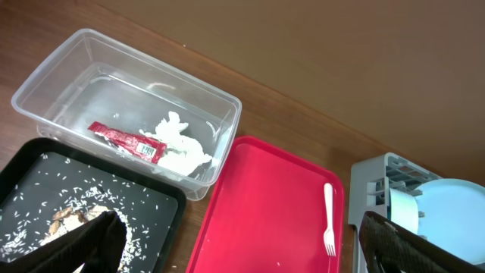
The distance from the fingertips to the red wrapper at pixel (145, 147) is 390mm.
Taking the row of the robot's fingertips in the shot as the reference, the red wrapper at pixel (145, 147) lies above it.
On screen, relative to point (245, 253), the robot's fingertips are higher.
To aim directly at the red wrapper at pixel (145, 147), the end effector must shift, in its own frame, down.
